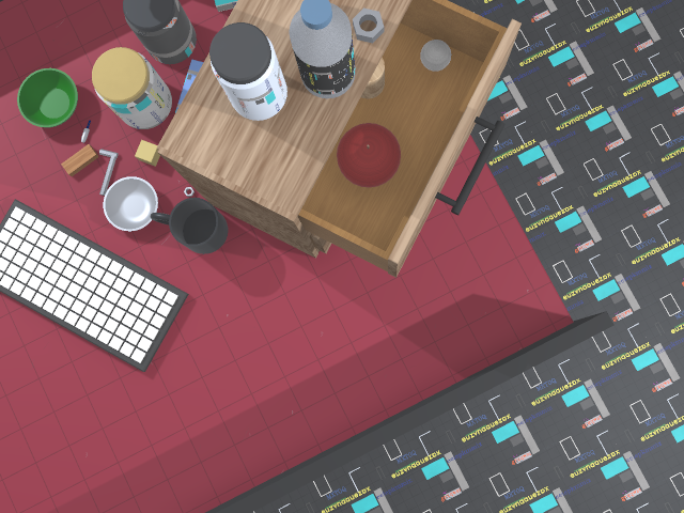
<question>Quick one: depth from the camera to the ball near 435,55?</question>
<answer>3.8 ft</answer>
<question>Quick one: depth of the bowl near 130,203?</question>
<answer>4.4 ft</answer>
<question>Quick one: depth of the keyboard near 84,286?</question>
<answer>4.3 ft</answer>
